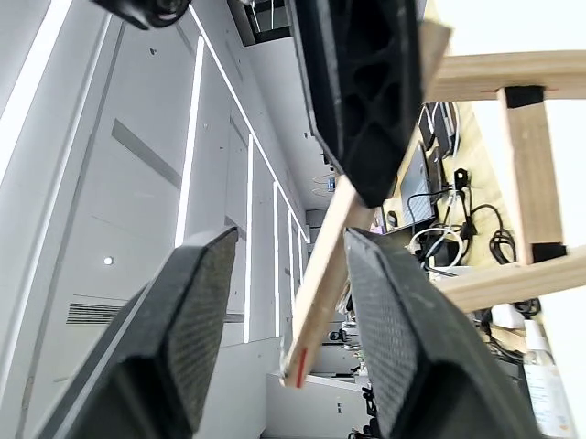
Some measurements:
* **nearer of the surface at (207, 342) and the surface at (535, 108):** The surface at (207, 342)
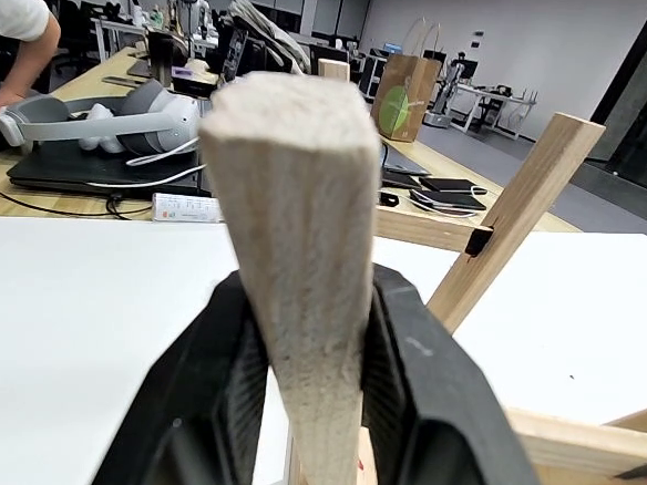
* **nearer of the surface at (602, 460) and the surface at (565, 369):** The surface at (602, 460)
